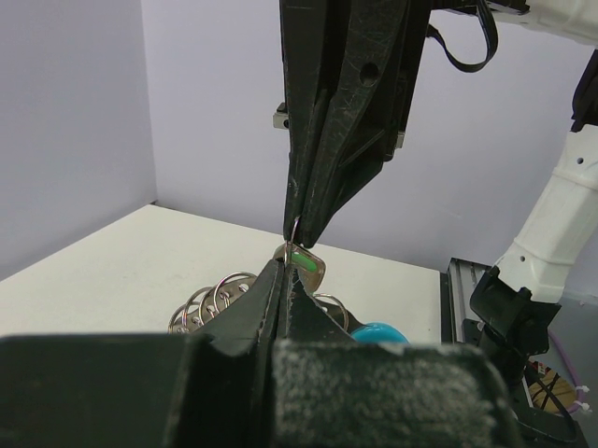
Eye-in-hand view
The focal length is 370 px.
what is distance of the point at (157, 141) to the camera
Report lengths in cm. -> About 90.4 cm from the camera.
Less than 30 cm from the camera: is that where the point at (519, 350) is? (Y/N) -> N.
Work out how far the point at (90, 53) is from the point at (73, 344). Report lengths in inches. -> 32.4 in
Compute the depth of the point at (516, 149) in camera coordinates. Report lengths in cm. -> Approximately 66.3 cm.
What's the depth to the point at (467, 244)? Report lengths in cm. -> Roughly 76.0 cm.
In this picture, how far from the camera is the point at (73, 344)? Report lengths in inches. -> It's roughly 1.3 in from the lens.
